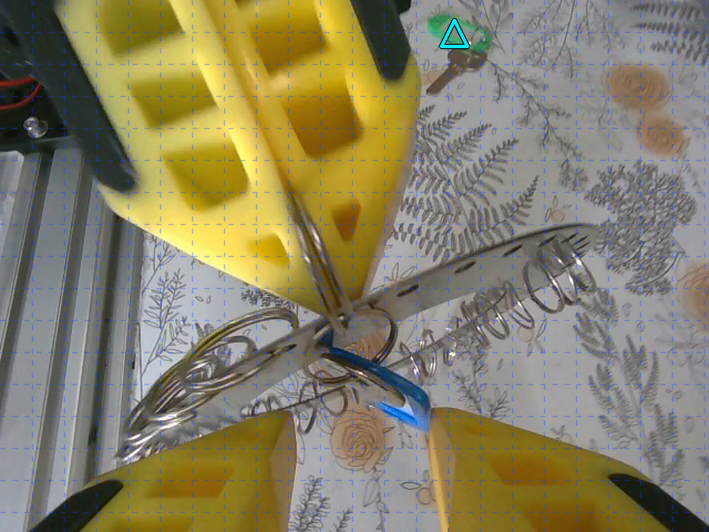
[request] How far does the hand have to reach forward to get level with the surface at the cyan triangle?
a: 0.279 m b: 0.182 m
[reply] a
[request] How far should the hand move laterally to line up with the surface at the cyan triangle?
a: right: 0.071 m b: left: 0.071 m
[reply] a
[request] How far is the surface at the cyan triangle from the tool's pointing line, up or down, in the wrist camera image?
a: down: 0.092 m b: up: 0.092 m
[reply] b
